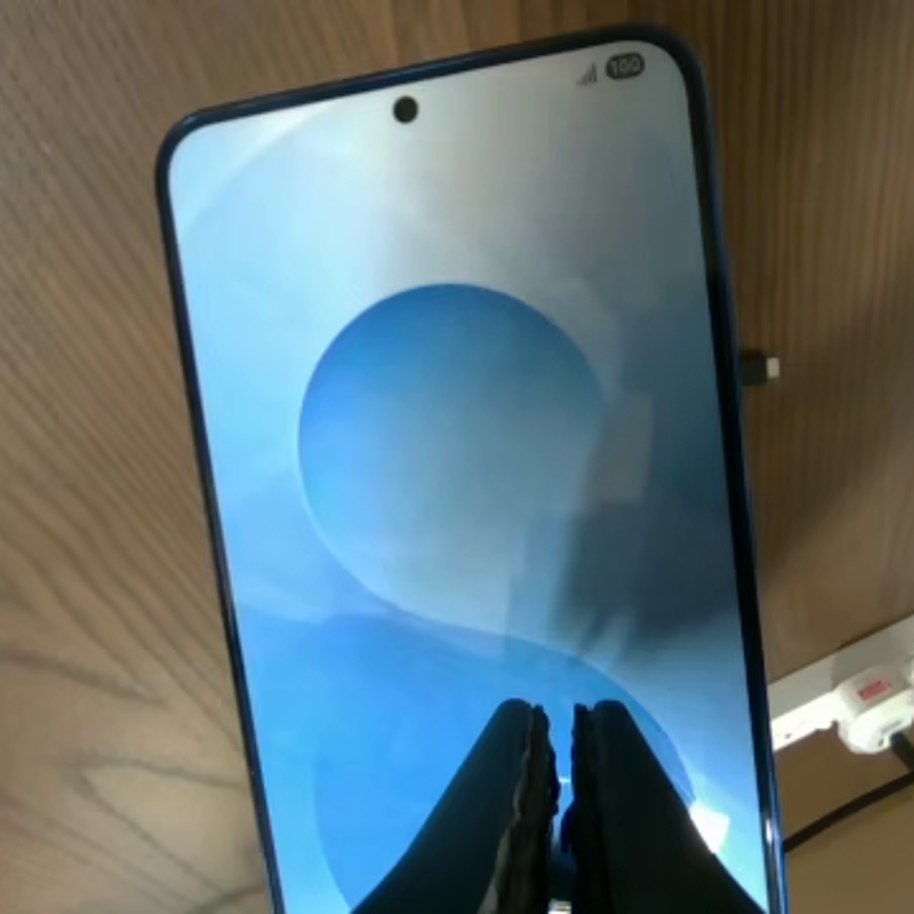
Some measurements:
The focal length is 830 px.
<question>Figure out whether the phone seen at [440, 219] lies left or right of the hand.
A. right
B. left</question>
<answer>B</answer>
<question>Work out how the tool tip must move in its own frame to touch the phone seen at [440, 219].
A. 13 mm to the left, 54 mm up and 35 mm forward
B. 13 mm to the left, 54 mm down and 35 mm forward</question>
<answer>A</answer>
